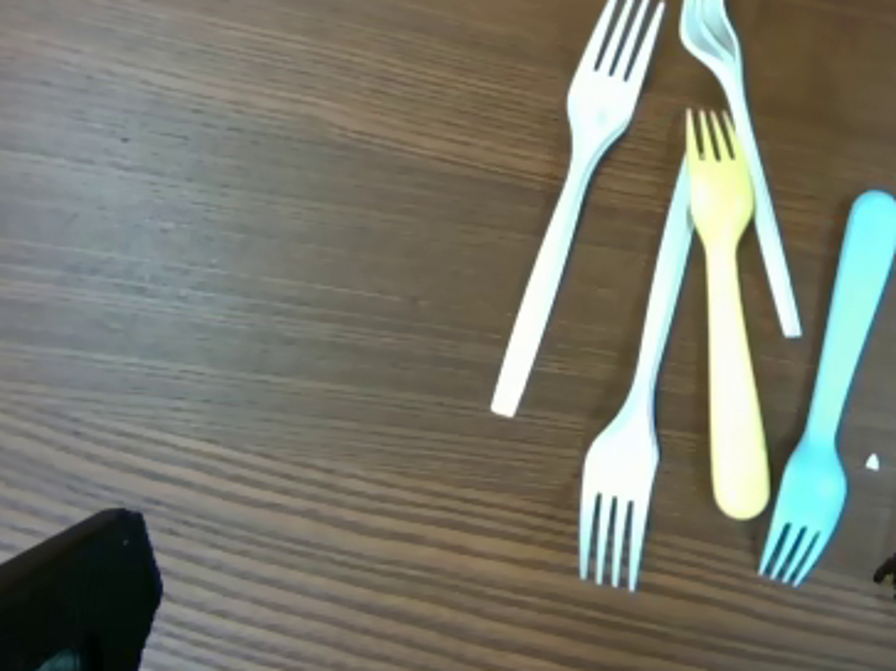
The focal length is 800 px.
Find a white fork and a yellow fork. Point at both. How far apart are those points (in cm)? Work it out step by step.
White fork: pixel (605, 87), depth ≈ 31.7 cm
Yellow fork: pixel (717, 161), depth ≈ 31.6 cm
Offset across the image ≈ 5.3 cm
Depth offset = 31.7 - 31.6 = 0.1 cm
Total distance = √(offset across the image² + depth offset²) = √(5.3² + 0.1²) = 5.3 cm
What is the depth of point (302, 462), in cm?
29.2
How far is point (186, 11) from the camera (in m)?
0.31
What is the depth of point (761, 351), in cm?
31.1
